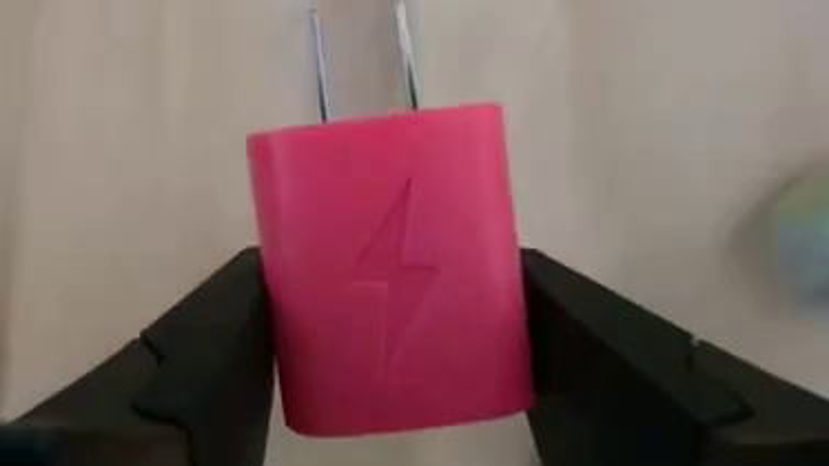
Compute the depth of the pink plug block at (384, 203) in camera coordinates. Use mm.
85 millimeters
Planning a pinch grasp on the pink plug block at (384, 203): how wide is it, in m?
0.030 meters
